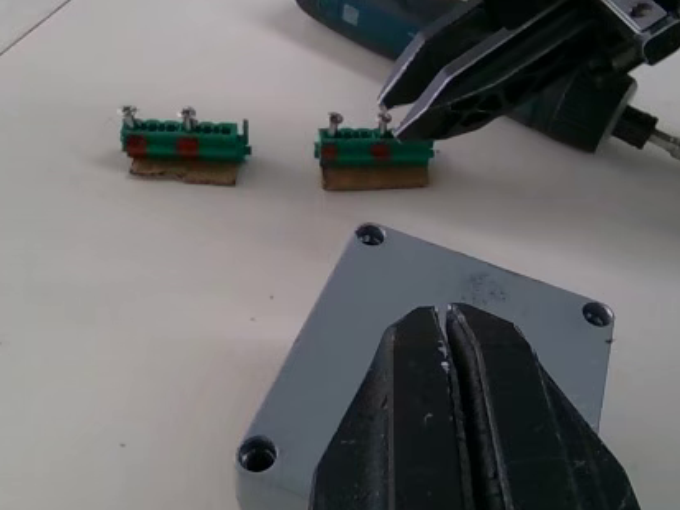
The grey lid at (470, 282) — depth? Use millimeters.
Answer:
172 mm
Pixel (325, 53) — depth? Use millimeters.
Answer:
323 mm
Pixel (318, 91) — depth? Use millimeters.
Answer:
304 mm
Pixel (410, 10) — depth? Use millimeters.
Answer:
294 mm
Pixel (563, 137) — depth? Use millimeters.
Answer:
285 mm
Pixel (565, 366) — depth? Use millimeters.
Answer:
156 mm
